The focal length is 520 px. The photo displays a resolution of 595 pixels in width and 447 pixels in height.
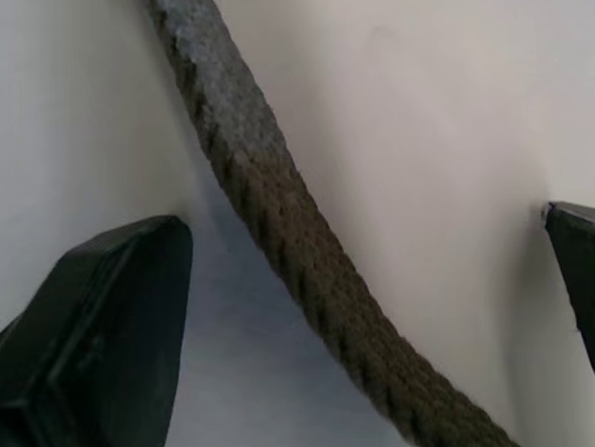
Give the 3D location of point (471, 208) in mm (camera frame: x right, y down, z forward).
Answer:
(34, -3, 98)

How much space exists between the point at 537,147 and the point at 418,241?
32 mm

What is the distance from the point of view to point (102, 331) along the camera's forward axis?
0.06 m

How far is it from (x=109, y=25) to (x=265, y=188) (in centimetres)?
4.5

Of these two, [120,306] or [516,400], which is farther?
[516,400]

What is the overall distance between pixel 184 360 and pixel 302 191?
0.114ft

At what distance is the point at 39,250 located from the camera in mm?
94

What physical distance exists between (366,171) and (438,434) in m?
0.05

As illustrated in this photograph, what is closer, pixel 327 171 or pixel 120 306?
pixel 120 306

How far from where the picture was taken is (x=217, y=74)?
0.255ft

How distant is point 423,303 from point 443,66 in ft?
0.15

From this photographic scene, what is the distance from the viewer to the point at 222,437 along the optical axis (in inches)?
3.40

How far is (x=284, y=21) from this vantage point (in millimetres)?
96

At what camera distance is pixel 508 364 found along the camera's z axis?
0.316 feet

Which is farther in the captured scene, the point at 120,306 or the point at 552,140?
the point at 552,140

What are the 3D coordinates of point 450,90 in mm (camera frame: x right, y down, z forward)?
(30, -26, 99)

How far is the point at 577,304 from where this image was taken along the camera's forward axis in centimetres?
8.6

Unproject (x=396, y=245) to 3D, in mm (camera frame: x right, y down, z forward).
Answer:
(18, 4, 96)

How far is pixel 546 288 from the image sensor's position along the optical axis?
3.91 inches

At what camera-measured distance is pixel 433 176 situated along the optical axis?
0.320 feet

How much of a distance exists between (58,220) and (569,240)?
90 mm
